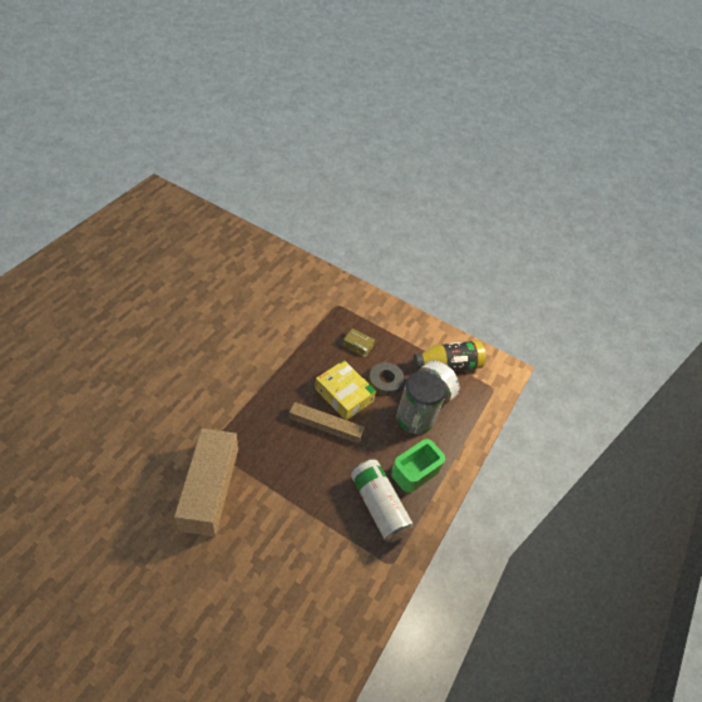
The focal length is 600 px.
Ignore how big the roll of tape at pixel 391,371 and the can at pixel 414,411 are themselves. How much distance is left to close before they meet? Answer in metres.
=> 0.03 m
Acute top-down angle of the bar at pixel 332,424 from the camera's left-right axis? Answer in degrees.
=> 20 degrees
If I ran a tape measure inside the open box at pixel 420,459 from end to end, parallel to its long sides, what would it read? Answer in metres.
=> 0.07 m
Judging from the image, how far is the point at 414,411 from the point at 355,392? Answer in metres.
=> 0.12 m
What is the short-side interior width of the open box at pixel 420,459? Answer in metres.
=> 0.04 m
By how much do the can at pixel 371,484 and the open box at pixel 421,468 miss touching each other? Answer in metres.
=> 0.02 m
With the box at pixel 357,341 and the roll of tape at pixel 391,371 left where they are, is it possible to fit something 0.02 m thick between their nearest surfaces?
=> yep
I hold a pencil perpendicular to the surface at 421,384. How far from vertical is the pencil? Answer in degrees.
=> 0 degrees
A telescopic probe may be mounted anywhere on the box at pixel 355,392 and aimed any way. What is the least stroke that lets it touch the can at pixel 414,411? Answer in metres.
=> 0.05 m
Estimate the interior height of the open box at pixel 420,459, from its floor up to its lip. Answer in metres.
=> 0.04 m
